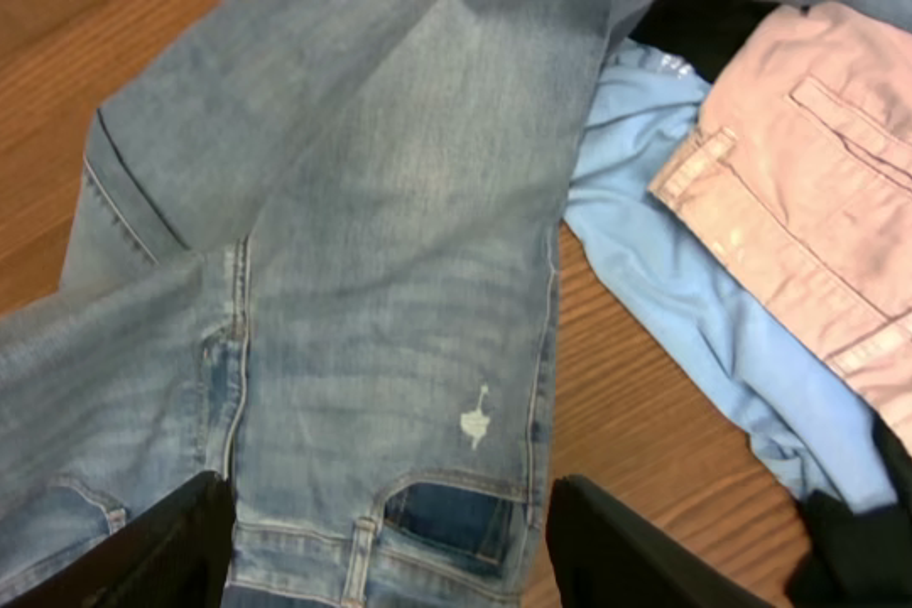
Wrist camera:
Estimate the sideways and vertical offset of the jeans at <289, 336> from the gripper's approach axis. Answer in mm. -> 71 mm to the left, 110 mm down.
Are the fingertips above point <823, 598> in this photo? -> Yes.
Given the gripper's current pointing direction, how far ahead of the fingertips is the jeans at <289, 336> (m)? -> 0.267 m.
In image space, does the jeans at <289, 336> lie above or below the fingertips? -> Above.
